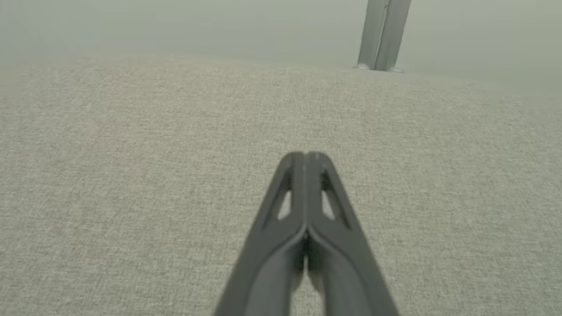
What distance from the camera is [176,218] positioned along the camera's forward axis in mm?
253

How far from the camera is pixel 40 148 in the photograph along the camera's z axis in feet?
1.001

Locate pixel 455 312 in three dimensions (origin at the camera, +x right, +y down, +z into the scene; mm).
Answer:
(88, 78, 212)

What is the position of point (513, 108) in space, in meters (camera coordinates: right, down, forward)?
(0.223, -0.047, 0.394)

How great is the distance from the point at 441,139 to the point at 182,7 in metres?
0.557

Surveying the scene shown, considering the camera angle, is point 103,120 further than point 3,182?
Yes

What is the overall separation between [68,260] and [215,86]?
8.38 inches

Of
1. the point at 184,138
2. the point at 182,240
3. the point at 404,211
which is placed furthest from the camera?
the point at 184,138

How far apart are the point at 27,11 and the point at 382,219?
75.5 centimetres

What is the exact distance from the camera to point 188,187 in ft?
0.897

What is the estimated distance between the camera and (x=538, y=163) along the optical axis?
31.6cm

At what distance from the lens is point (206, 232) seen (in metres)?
0.245

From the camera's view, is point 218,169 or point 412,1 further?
point 412,1

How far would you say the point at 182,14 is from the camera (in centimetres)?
73.7

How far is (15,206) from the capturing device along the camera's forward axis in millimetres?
258

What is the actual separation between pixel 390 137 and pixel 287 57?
1.598ft

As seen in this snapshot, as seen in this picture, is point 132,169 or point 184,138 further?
point 184,138

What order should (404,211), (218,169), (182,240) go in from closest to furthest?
(182,240) < (404,211) < (218,169)

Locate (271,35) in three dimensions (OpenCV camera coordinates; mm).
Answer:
(-17, -224, 758)

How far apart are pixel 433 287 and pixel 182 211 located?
149 millimetres

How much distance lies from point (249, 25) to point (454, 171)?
543mm

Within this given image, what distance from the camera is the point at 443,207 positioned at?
0.269 m

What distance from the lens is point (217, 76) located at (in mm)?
418
